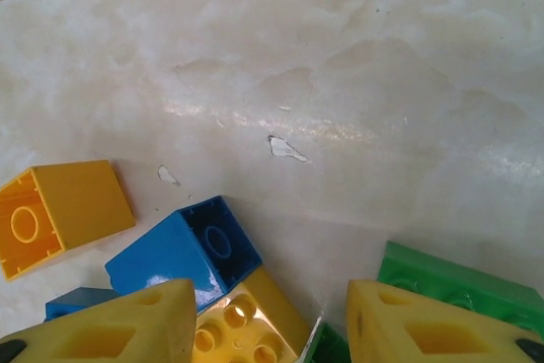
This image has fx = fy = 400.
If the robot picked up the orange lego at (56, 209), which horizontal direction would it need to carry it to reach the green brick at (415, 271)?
right
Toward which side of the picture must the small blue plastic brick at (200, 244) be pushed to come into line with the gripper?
right
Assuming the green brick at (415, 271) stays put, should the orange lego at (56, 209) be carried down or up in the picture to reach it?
down
